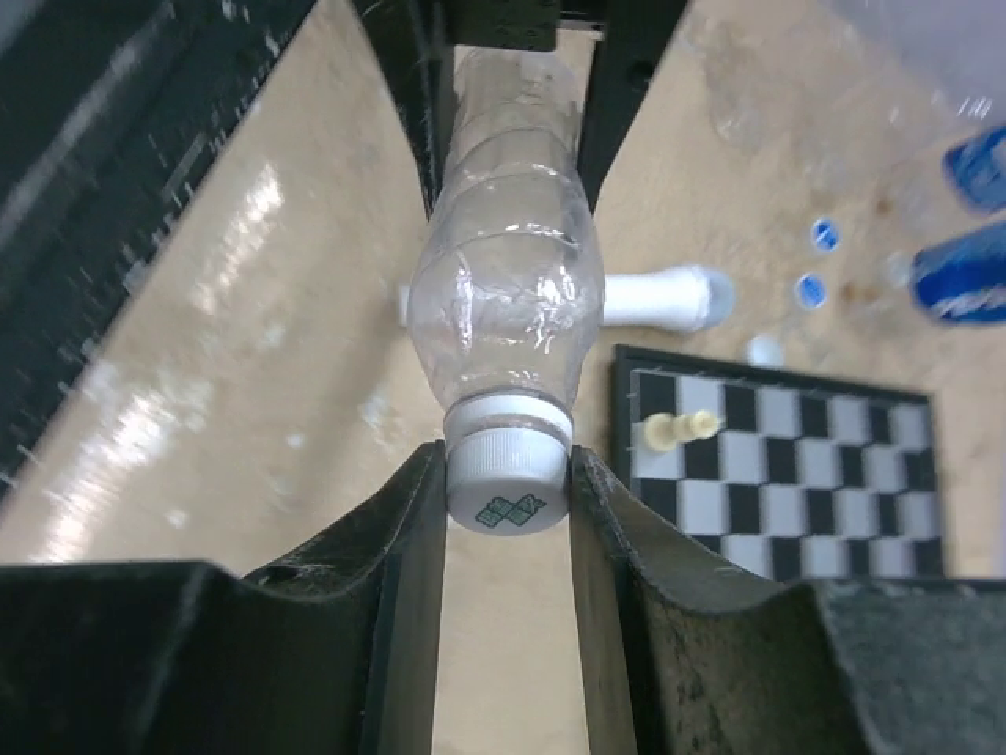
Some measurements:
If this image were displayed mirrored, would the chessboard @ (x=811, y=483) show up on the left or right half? left
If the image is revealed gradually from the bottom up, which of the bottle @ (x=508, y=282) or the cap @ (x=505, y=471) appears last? the bottle
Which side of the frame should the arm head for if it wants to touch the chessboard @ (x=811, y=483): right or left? right
